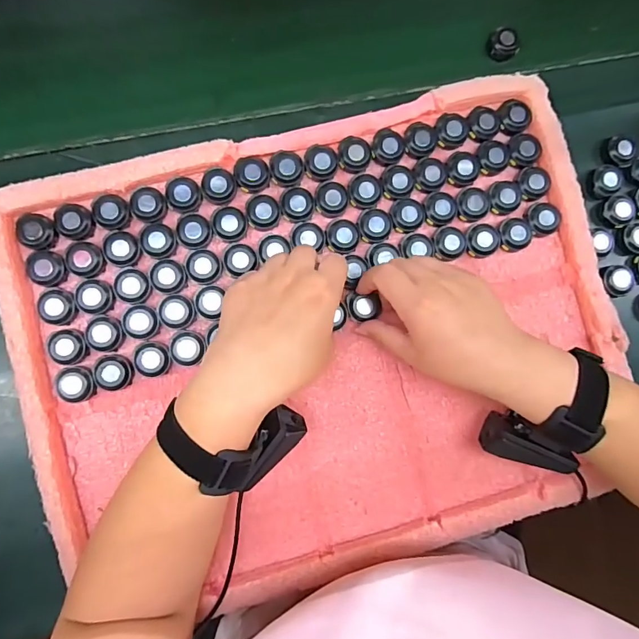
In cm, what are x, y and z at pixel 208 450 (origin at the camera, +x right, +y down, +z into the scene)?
(-6.7, 8.0, 25.9)

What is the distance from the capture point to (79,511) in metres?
0.344

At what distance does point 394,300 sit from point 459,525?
20.5 centimetres

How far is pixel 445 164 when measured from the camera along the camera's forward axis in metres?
0.386

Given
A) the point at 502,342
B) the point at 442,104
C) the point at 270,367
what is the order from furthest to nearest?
the point at 442,104, the point at 502,342, the point at 270,367

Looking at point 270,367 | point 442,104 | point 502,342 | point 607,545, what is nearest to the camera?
point 270,367

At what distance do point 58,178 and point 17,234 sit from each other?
5.6 centimetres

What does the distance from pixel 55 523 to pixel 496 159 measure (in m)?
0.479

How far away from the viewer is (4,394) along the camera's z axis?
1.182 ft

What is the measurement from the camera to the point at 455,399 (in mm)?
385

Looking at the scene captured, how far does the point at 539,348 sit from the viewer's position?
1.025ft

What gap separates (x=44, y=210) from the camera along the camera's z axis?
347 millimetres

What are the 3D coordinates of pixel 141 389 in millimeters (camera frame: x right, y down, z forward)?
(-150, 59, 357)

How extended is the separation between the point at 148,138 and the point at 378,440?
0.340m

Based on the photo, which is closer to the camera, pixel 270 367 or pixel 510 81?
pixel 270 367

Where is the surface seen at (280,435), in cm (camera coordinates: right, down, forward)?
(-2.7, 8.2, 30.3)

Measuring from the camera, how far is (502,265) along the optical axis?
1.295ft

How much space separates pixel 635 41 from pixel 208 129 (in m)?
0.437

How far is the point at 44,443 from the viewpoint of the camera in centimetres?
33.2

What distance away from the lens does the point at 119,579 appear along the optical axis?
0.277 meters

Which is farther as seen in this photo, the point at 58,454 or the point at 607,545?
the point at 607,545

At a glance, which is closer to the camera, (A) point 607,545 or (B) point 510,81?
(B) point 510,81
